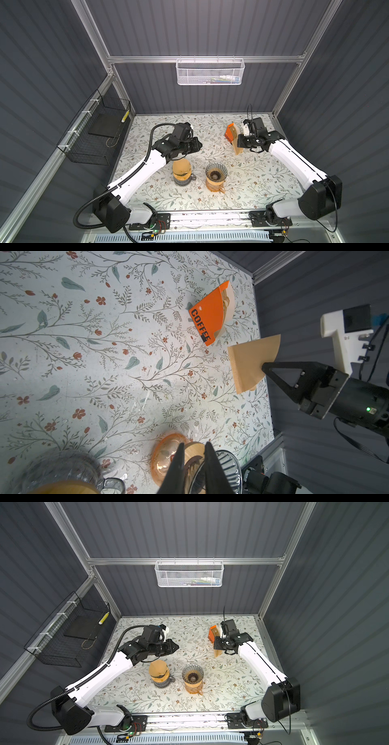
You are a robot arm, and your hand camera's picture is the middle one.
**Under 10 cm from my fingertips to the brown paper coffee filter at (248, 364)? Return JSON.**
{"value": false}

